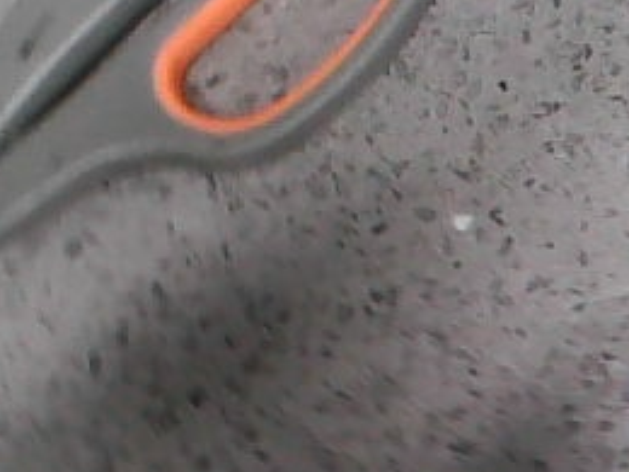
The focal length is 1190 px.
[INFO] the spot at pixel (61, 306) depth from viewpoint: 223 mm
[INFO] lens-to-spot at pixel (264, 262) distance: 220 mm
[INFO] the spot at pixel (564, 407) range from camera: 209 mm
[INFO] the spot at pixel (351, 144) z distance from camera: 221 mm
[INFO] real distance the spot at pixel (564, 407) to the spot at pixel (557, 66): 63 mm
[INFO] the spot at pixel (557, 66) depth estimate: 218 mm
